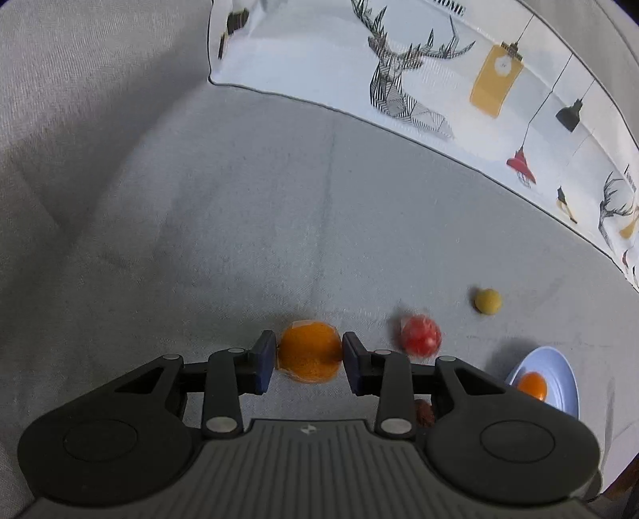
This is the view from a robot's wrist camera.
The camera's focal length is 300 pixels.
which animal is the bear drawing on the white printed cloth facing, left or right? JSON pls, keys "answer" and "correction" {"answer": null, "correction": "There's no bear drawing; the animal drawn on the cloth is a deer with antlers."}
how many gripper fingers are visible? There are two gripper fingers visible.
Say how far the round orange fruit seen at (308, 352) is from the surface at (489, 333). Roughly 208 millimeters.
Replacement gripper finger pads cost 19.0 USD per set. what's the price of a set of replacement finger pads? 19.0 USD per set
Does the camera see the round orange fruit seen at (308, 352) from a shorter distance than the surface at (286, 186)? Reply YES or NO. YES
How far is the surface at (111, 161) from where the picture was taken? It's roughly 148 millimeters from the lens.
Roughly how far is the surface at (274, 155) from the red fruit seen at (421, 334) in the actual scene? About 184 millimeters.
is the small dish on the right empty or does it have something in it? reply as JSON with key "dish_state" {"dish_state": "has something in it"}
